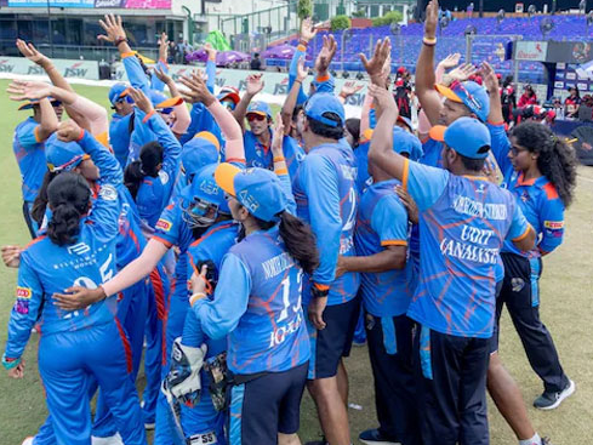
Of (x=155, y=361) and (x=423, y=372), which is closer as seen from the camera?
(x=423, y=372)

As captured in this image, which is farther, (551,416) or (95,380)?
(551,416)

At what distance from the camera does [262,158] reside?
589 cm

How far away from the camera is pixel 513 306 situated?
463 centimetres

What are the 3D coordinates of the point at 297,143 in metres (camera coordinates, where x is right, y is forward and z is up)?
(0.01, 5.73, 0.76)

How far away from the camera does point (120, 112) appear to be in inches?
245

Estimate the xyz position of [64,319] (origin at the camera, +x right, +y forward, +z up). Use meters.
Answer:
(-1.34, 3.38, -0.56)

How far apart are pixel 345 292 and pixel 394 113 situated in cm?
117

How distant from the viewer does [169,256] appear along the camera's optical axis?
4.86m

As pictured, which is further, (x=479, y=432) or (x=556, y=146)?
(x=556, y=146)

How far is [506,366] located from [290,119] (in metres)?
3.05

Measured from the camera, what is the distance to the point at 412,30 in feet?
143

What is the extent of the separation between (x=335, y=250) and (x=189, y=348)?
102cm

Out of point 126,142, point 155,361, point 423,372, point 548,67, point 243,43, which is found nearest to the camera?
point 423,372

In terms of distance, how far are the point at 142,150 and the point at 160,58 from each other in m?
2.78

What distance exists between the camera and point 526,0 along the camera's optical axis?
48970mm

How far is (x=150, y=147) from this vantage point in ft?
15.6

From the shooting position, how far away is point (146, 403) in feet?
14.2

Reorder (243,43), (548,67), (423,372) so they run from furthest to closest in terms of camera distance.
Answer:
(243,43), (548,67), (423,372)

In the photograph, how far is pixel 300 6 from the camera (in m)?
50.8

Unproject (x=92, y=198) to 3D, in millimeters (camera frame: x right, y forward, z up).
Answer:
(-1324, 3804, 158)

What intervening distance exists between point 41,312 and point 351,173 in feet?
6.79

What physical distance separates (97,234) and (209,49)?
4025 millimetres
